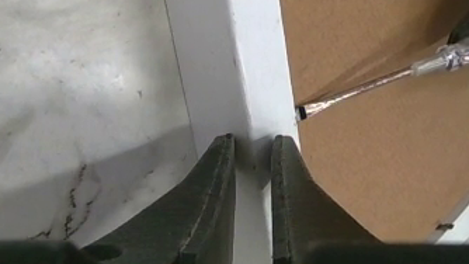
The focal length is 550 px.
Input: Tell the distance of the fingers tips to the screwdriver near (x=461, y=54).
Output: 10 centimeters
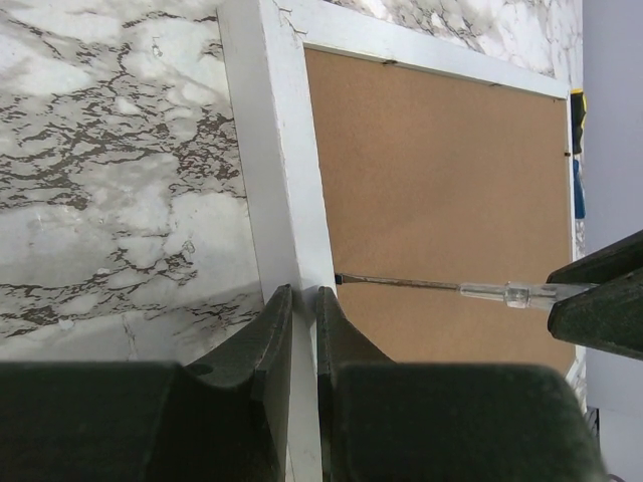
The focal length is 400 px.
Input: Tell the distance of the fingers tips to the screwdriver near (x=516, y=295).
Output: 7 centimeters
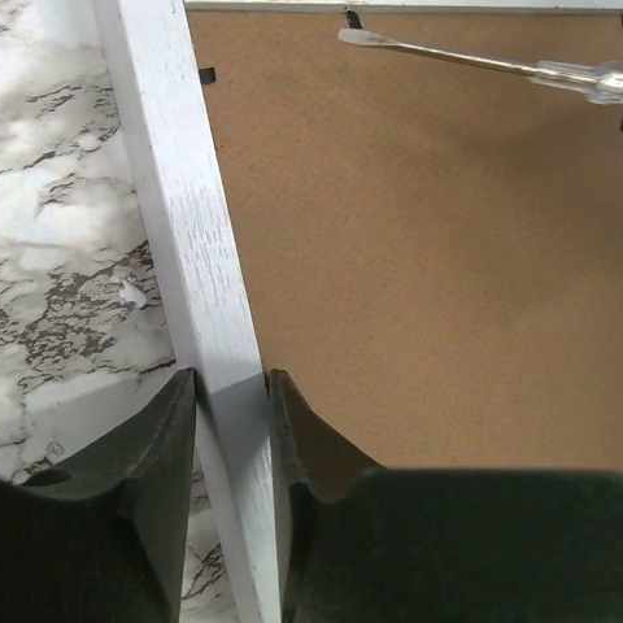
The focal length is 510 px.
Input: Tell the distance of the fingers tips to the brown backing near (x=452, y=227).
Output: 10 centimeters
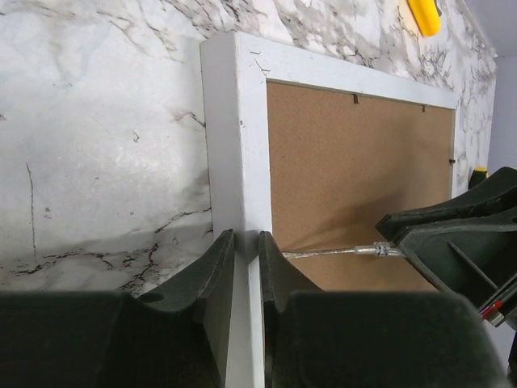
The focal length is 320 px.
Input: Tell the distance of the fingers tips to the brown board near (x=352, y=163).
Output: 10 centimeters
